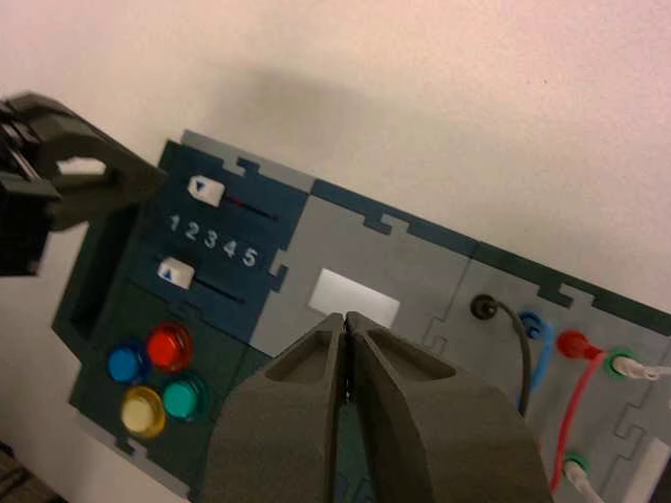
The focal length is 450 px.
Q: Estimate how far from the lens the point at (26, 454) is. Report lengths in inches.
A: 16.6 in
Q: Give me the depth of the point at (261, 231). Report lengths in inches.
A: 10.7 in
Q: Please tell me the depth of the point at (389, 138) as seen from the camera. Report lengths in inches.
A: 13.4 in
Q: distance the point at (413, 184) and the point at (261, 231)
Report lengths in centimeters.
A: 12.6 cm
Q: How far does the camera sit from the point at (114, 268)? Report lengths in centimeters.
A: 31.9 cm
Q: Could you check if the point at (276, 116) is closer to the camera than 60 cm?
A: Yes
